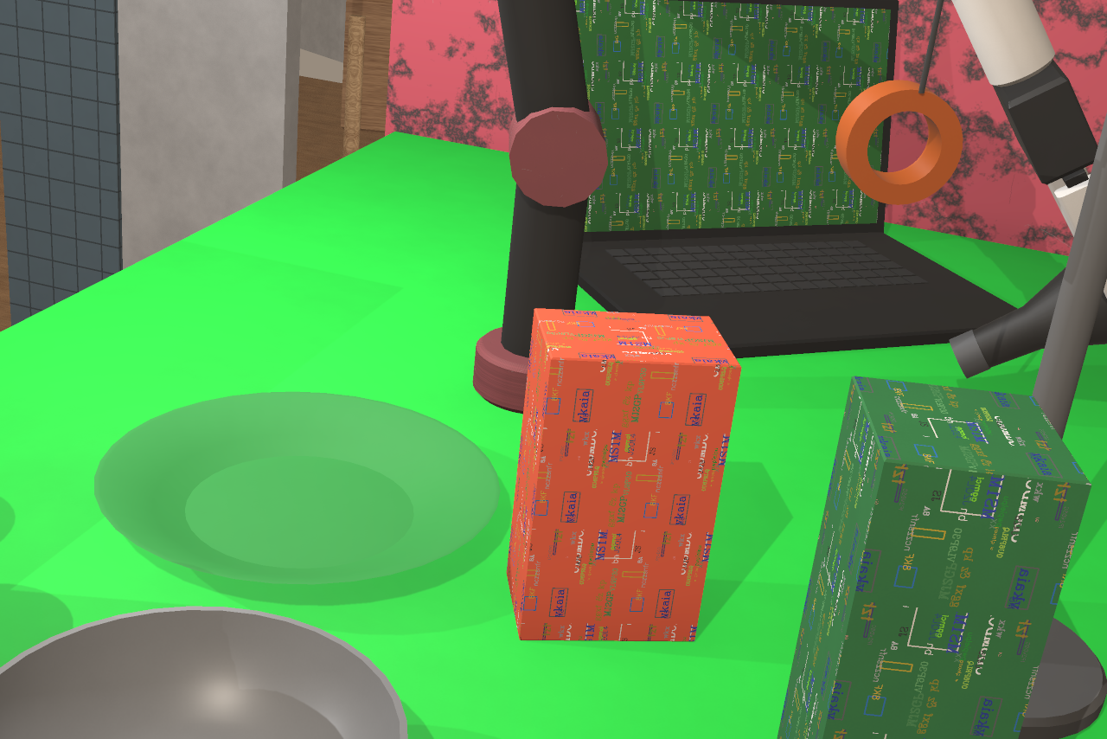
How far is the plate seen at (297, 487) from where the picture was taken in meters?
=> 0.801
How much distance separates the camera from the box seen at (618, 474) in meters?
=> 0.661
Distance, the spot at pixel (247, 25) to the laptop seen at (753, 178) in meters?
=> 0.837
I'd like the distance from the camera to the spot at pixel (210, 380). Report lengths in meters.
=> 0.928
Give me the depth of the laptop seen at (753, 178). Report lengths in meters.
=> 1.293
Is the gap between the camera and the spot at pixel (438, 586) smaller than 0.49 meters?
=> No
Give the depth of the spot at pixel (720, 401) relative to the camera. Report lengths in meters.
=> 0.653
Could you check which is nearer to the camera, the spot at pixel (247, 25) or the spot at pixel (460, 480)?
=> spot at pixel (460, 480)
